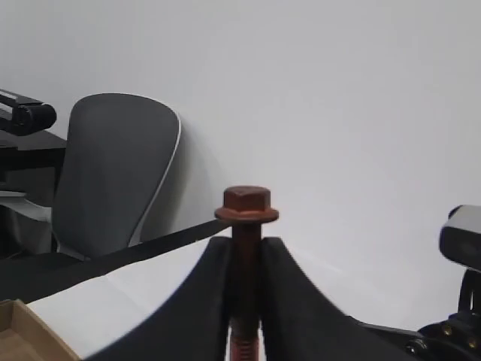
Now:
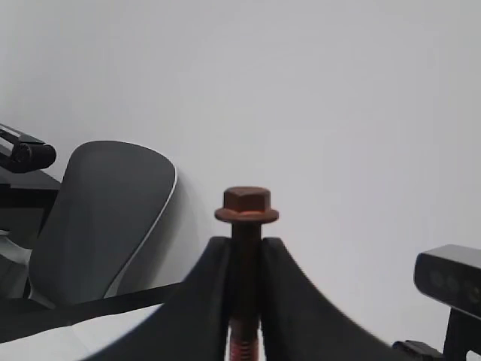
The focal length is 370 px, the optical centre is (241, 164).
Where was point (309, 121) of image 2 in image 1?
[311, 54]
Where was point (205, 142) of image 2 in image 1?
[205, 86]
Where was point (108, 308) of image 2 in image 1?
[135, 256]
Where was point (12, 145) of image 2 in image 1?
[11, 108]
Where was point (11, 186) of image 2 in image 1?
[18, 149]
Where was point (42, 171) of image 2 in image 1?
[45, 130]
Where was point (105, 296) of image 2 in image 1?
[130, 244]
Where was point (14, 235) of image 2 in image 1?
[31, 195]
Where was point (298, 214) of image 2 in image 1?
[306, 151]
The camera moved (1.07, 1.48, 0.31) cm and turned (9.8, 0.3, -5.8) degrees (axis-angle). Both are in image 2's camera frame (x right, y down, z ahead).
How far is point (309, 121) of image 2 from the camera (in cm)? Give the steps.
Match in image 1: (311, 54)
Lens distortion: small
Corrected for the turn = (311, 54) rotated by (-9.8, -0.3, 5.8) degrees = (314, 127)
Parallax in y = 127 - 121 = 6 px, too small to triangulate
Estimated depth ≈ 82.2 cm
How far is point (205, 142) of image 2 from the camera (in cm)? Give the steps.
Match in image 1: (205, 86)
Lens distortion: small
Corrected for the turn = (205, 86) rotated by (-9.8, -0.3, 5.8) degrees = (209, 147)
Parallax in y = 147 - 142 = 5 px, too small to triangulate
Estimated depth ≈ 98.7 cm
